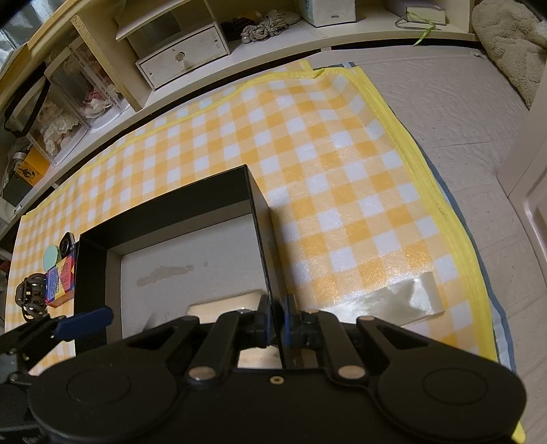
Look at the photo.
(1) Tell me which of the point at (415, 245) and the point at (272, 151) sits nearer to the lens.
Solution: The point at (415, 245)
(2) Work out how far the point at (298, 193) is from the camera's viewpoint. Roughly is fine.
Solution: Around 24 cm
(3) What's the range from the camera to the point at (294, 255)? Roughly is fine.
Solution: Around 22 cm
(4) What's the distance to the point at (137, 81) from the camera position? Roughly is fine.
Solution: Around 36 cm
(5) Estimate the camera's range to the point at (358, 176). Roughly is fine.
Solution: Around 23 cm
